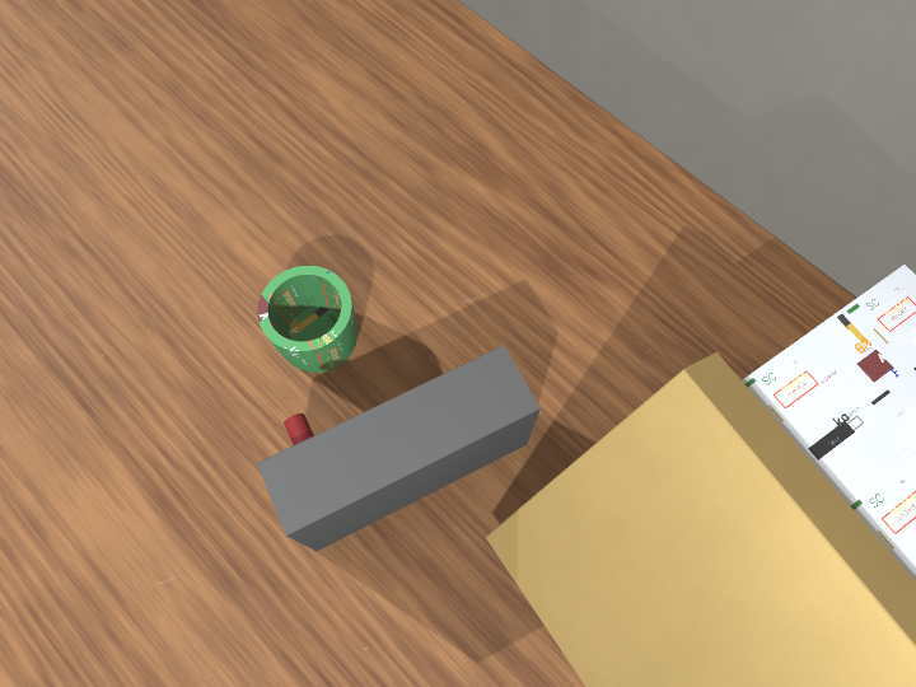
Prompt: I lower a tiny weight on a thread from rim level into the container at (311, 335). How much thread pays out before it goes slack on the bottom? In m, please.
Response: 0.033 m

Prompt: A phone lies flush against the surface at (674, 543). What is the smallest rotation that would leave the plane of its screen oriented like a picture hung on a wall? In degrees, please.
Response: 36 degrees

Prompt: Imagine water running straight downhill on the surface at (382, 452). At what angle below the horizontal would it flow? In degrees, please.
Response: 0 degrees

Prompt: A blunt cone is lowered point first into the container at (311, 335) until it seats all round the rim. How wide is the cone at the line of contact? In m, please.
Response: 0.034 m

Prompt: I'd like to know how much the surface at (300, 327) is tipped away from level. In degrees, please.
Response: 0 degrees

